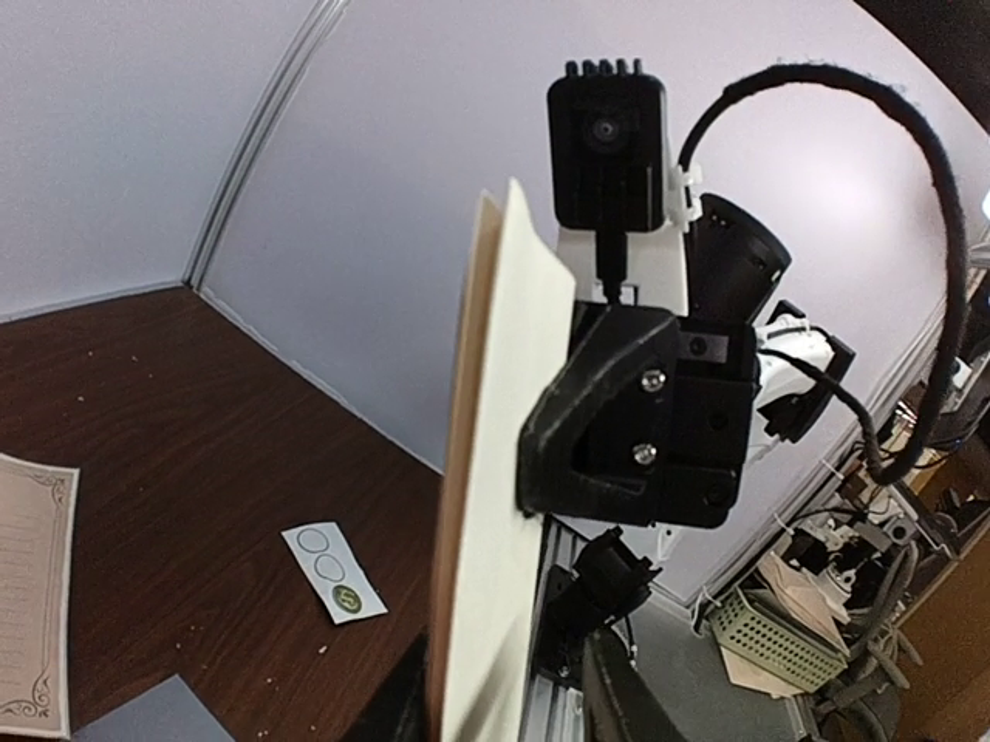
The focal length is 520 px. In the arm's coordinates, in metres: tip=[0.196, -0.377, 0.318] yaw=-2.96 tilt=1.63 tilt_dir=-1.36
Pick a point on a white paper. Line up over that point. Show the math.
White paper: at (317, 544)
Spot straight below the gripper: (514, 656)
Gap right in the picture ≈ -0.046 m
Gap up in the picture ≈ 0.323 m
Picture right, in the arm's axes = (cos(yaw), sin(yaw)) = (cos(-2.96), sin(-2.96)) = (-0.984, -0.181)
Picture up, in the arm's axes = (-sin(yaw), cos(yaw)) = (0.181, -0.984)
Move = gap right * picture right + gap up * picture up = -0.046 * (-0.984, -0.181) + 0.323 * (0.181, -0.984) = (0.104, -0.310) m
New position = tip + move = (0.196, -0.377) + (0.104, -0.310) = (0.300, -0.687) m
Distance to move = sqrt(0.104^2 + (-0.310)^2) = 0.327 m
Lined up to begin with (within 0.02 m)? 0.327 >= 0.02, so no
